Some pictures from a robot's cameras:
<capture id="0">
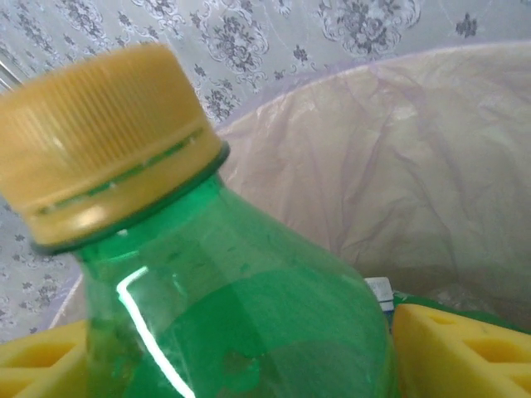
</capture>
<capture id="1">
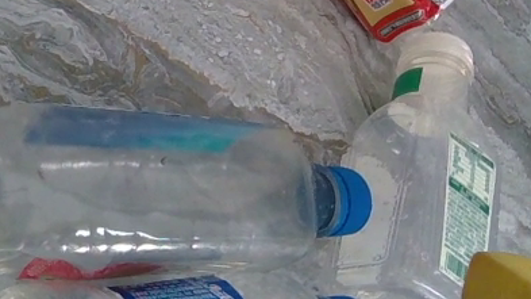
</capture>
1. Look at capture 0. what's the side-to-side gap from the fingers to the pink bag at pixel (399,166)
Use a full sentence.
Lining my fingers up with the pink bag at pixel (399,166) takes a sideways move of 8 cm right.
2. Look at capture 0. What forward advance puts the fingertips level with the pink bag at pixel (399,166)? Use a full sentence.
The fingertips would draw even with the pink bag at pixel (399,166) after a forward move of 13 cm.
